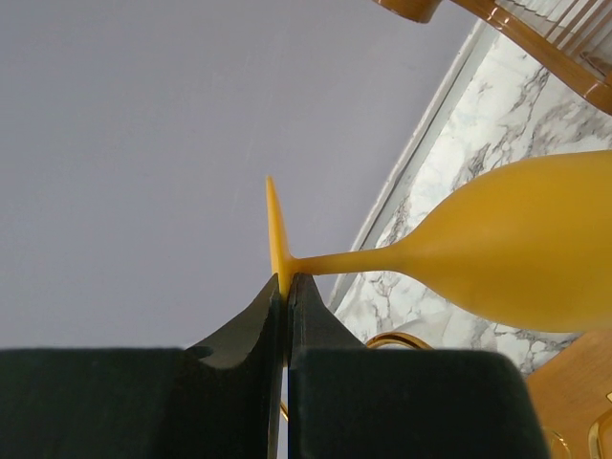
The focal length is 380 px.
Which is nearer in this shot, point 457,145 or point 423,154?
point 457,145

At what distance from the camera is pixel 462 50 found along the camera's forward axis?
1.531ft

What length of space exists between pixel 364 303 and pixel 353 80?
0.368 metres

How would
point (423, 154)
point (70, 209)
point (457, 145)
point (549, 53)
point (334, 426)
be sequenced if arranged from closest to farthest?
point (334, 426)
point (549, 53)
point (70, 209)
point (457, 145)
point (423, 154)

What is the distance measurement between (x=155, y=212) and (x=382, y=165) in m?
0.328

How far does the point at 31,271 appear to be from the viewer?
0.435 metres

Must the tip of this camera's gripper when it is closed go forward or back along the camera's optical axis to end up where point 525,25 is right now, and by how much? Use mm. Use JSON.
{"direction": "forward", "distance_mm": 80}

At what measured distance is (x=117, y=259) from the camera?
0.478 metres

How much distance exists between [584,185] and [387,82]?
0.377 metres

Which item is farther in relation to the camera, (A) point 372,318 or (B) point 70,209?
(A) point 372,318

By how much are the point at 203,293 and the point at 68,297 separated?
0.602 feet

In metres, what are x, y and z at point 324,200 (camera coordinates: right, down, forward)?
(0.023, -0.052, 0.568)

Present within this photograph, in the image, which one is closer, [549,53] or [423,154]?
[549,53]

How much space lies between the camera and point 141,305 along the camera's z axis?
0.552 metres

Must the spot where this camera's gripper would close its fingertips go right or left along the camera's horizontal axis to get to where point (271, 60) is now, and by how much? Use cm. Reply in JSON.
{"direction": "left", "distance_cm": 3.3}

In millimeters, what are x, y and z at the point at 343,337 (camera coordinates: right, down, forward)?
(8, 23, 84)

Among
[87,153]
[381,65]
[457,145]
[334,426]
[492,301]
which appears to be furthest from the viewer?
[457,145]

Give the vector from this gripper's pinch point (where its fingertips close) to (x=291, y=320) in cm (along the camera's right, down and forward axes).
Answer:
(0.3, 0.3, -5.5)

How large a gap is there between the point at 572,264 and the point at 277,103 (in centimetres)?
36.0

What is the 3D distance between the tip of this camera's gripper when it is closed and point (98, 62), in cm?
30.3

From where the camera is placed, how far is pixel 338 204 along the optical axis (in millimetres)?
585

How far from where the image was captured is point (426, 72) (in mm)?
479

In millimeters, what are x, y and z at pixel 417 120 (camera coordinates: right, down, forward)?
(153, -161, 529)

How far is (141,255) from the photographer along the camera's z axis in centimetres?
49.2

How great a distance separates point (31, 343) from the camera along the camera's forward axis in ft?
1.656

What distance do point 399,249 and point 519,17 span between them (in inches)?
7.72

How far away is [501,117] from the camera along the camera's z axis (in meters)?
0.425
